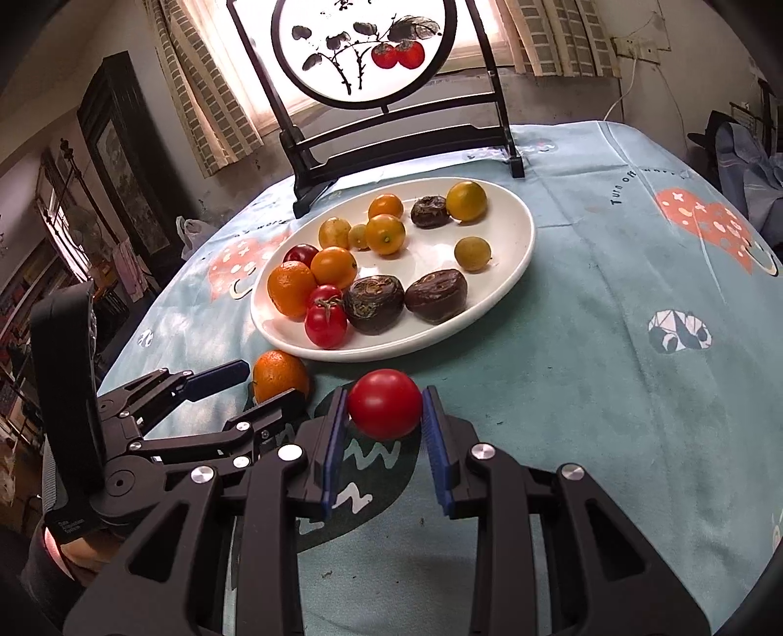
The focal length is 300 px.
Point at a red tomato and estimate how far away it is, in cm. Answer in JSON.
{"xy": [385, 404], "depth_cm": 11.4}
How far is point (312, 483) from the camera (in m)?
0.069
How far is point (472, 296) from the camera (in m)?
0.208
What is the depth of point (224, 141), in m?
0.932
